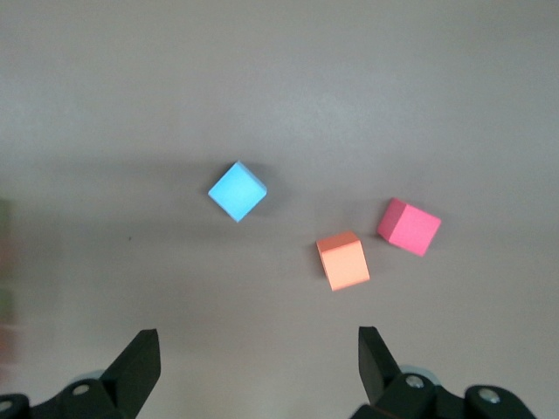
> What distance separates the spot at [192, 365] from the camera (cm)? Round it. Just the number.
59
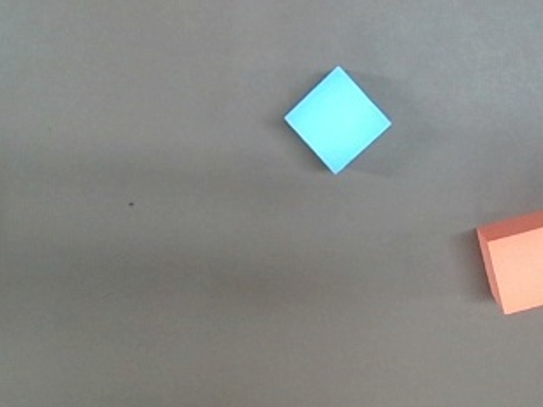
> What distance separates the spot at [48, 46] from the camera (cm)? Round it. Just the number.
60
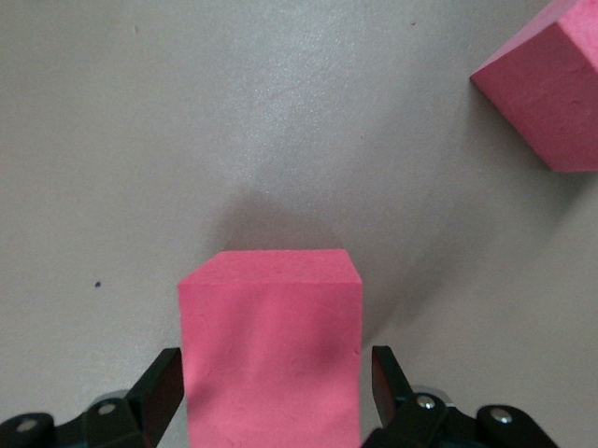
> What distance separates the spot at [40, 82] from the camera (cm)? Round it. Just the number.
17
